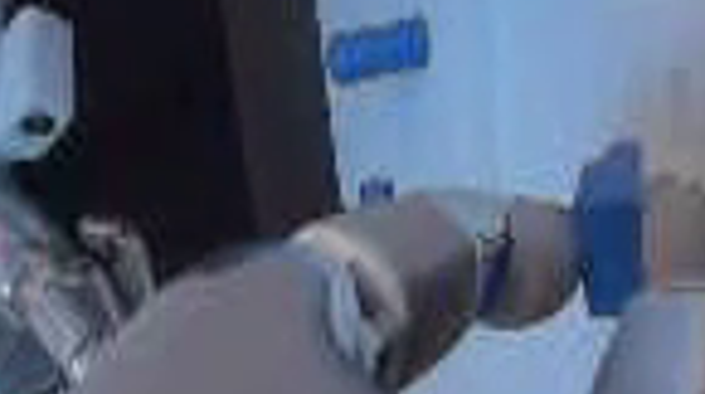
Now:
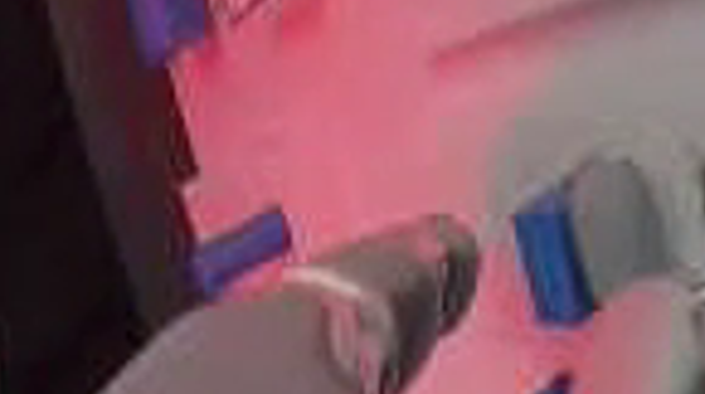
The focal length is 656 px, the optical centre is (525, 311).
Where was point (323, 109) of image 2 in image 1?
out of view
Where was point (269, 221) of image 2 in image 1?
[409, 32]
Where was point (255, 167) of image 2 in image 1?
out of view
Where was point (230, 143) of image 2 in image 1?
out of view
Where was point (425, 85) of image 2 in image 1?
out of view
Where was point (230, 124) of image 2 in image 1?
out of view
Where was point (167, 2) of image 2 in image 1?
out of view
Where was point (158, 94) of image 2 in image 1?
out of view
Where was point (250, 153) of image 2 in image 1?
out of view
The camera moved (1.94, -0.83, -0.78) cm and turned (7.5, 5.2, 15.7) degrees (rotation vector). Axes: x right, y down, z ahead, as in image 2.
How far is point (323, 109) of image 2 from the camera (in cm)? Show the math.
Same point in image 1: out of view, so can't triangulate
Estimated depth ≈ 21.2 cm
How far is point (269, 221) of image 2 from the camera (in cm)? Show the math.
Same point in image 1: (409, 32)
Lens distortion: too large to triangulate
Estimated depth ≈ 23.9 cm
